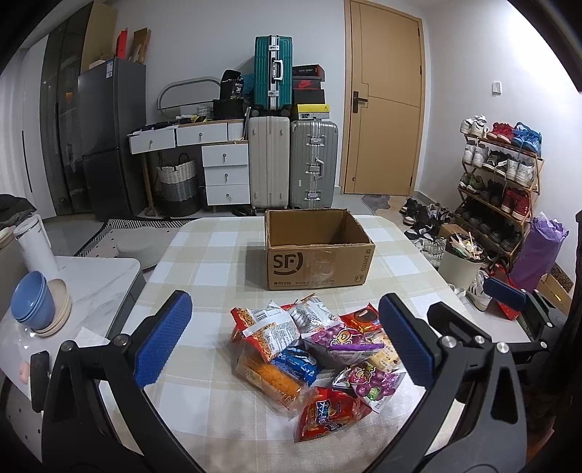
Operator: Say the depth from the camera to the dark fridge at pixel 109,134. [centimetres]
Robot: 141.0 centimetres.
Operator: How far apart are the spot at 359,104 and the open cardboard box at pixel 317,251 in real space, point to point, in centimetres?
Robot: 236.8 centimetres.
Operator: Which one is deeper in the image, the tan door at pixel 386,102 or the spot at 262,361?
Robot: The tan door at pixel 386,102.
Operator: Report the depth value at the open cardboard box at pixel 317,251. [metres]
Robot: 0.364 metres.
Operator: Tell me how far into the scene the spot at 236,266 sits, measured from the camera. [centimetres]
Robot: 46.2 centimetres.
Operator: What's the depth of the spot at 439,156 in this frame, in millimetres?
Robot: 2254 millimetres.
